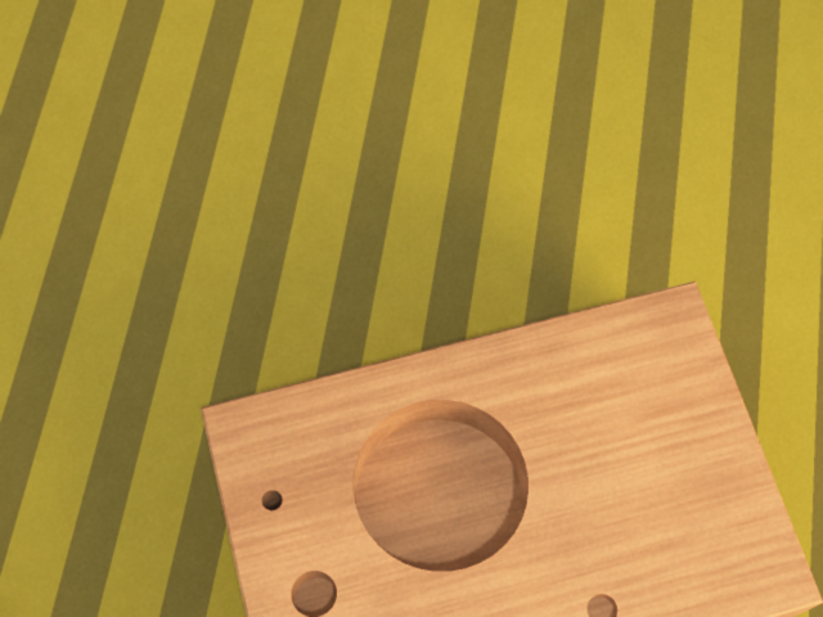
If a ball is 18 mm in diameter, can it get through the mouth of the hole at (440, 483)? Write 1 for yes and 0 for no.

1

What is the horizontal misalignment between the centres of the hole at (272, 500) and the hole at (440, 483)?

34 mm

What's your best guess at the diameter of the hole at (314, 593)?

9 mm

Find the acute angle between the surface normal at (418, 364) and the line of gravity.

0°

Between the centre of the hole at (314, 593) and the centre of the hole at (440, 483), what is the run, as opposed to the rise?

33 mm

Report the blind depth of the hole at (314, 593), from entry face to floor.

8 mm

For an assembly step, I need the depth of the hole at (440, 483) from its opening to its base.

14 mm

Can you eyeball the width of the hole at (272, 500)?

4 mm

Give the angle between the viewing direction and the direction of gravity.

22°

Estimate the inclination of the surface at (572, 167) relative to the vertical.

90°

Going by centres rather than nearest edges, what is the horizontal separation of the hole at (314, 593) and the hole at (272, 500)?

20 mm

